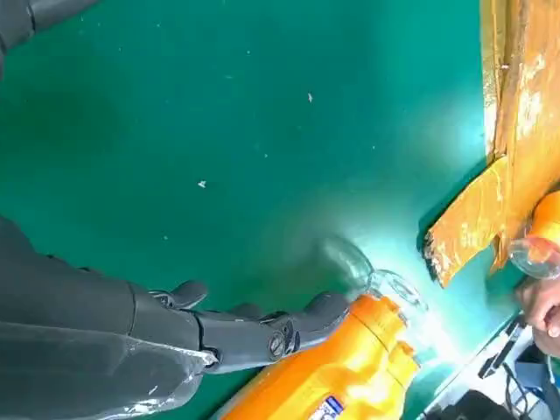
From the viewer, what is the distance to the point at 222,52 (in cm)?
19.2

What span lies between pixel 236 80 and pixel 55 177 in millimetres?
103

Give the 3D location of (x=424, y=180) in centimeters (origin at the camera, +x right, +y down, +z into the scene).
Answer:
(13.2, -2.7, 35.7)

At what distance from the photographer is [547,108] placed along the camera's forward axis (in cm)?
42.5

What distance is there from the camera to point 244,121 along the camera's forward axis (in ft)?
0.711

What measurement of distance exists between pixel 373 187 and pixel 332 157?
6.0cm

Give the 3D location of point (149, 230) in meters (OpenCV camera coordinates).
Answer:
(-0.075, 0.012, 0.211)

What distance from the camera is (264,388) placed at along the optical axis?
0.305 meters

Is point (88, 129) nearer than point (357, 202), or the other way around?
point (88, 129)

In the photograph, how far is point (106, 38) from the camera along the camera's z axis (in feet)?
0.518

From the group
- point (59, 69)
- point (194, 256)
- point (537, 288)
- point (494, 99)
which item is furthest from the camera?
point (537, 288)

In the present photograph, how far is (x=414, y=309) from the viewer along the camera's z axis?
349mm

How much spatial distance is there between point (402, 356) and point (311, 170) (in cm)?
24.7

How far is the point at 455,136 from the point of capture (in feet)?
1.161

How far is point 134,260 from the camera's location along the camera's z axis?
0.701ft

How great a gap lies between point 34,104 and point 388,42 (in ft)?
0.701

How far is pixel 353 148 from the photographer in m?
0.281

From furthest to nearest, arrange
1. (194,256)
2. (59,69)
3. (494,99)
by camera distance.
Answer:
(494,99) → (194,256) → (59,69)

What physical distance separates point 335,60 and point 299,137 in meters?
0.051

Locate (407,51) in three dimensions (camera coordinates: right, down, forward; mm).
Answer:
(88, -110, 269)

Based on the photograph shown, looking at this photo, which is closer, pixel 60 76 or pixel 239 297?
pixel 60 76
